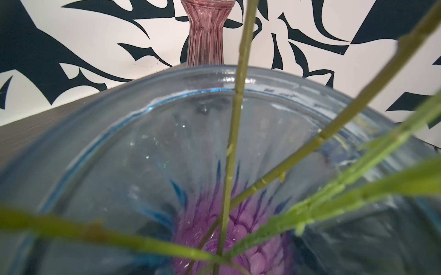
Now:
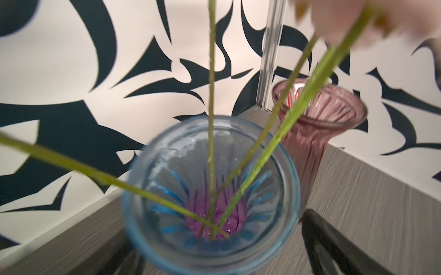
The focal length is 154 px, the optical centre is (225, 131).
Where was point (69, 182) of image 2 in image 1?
[11, 81]
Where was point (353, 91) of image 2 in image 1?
[271, 32]
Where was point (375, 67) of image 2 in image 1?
[282, 12]
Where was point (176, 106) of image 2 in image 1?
[119, 33]
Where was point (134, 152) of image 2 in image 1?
[79, 69]
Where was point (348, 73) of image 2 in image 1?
[267, 19]
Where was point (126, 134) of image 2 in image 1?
[68, 47]
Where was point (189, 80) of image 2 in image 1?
[130, 9]
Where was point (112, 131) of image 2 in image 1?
[52, 40]
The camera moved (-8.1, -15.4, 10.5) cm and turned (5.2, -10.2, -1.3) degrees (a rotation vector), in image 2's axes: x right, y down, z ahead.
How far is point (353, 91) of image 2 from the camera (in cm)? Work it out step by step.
Same point in image 1: (271, 32)
Lens distortion: small, but non-square pixels can throw off triangulation
Depth ~ 39.8 cm
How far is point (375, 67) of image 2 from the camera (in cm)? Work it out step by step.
Same point in image 1: (282, 12)
Lens distortion: small, but non-square pixels can throw off triangulation
Depth ~ 35.1 cm
